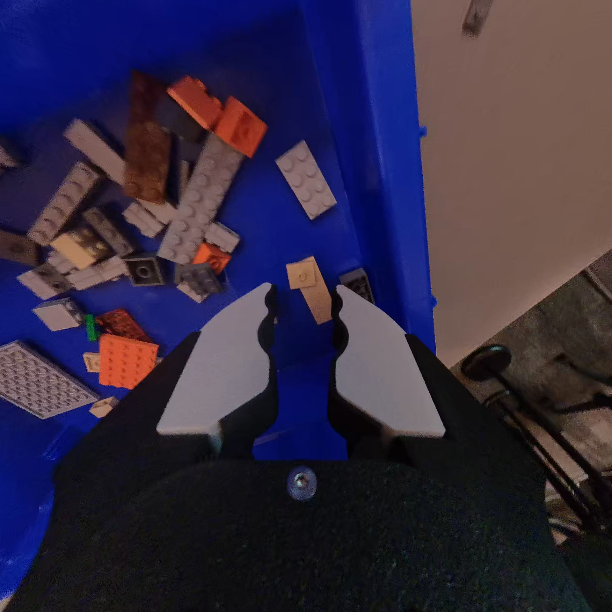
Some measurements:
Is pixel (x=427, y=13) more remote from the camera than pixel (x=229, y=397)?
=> Yes
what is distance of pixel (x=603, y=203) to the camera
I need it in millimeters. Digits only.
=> 161
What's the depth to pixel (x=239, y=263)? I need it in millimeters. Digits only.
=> 153
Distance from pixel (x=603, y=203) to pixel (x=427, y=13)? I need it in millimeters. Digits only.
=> 157
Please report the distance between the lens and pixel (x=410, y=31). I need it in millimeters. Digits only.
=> 74
